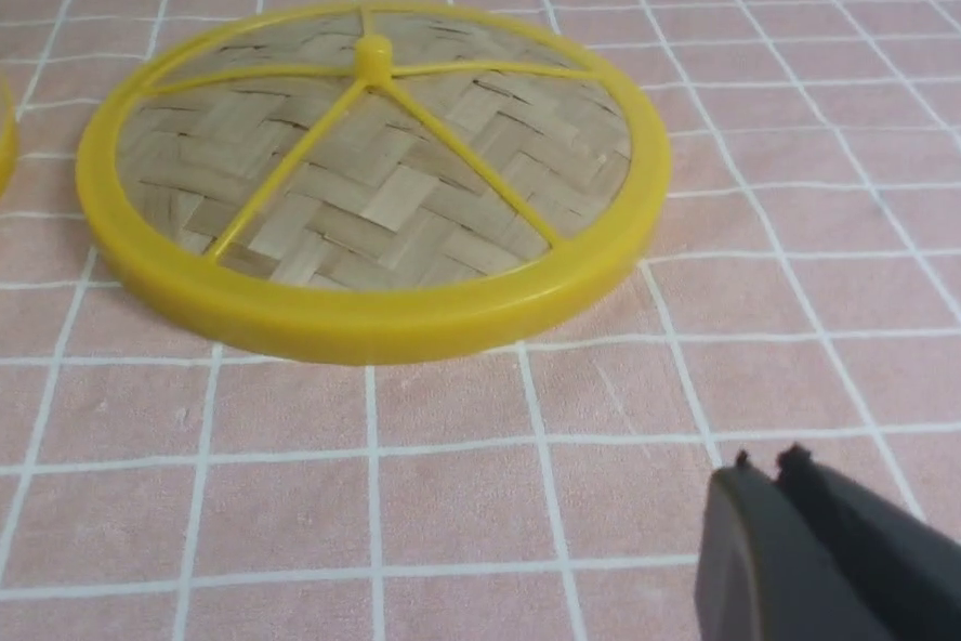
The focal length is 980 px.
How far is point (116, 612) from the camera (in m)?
0.25
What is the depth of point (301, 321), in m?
0.30
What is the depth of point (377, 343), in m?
0.30
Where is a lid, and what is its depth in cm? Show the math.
Position in the image: (372, 173)
Endpoints: (79, 182), (667, 182)
Span in pixels = 667 - 79 = 588 px
Actual span ≈ 21.2 cm
Distance from the camera = focal length · actual span / span in pixels = 980 · 21.2 / 588 = 35.3 cm
